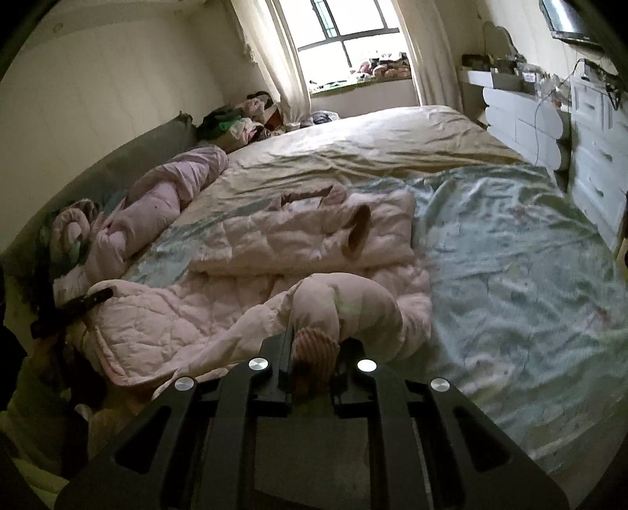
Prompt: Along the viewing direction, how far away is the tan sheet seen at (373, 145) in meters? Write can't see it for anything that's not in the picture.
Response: 0.88 m

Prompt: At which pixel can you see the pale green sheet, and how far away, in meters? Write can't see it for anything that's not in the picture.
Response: (510, 255), 0.31 m

